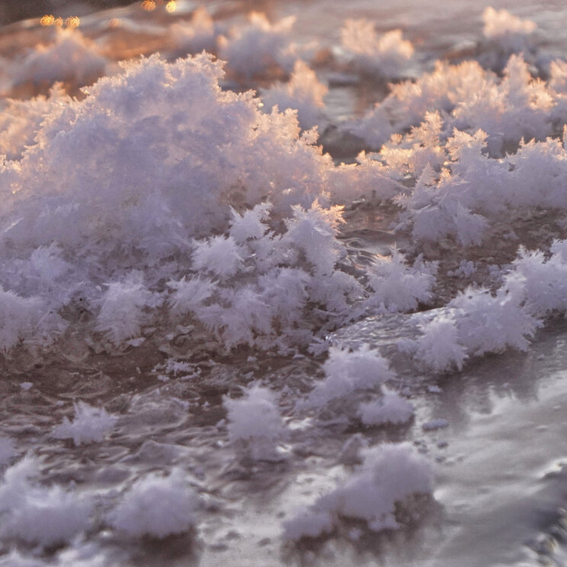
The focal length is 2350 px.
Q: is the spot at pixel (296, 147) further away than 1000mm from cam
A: no
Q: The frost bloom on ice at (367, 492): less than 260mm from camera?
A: no
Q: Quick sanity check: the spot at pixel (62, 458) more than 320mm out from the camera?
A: yes
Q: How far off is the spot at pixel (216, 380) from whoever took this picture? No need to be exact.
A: Estimated at 660mm.
